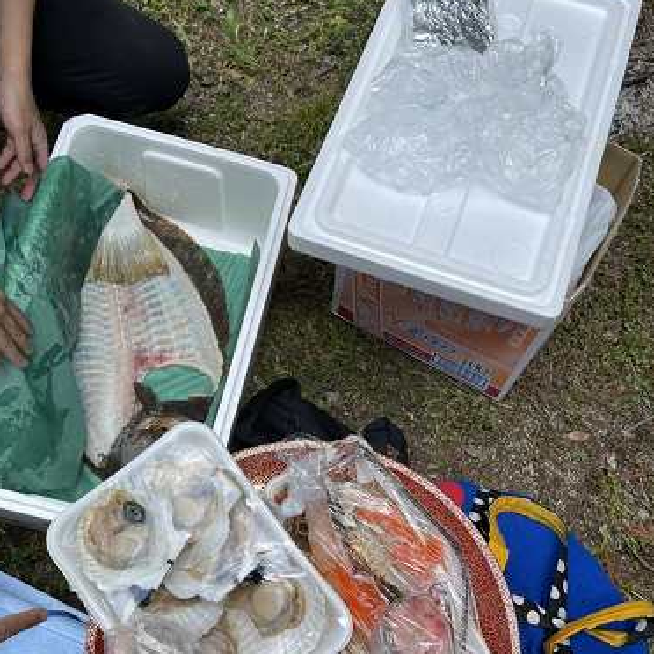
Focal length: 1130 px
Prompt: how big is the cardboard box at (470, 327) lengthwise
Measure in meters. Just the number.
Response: 0.43

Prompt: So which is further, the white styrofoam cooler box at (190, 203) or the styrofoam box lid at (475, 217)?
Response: white styrofoam cooler box

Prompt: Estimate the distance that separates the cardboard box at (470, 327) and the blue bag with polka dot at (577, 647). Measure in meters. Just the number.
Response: 0.48

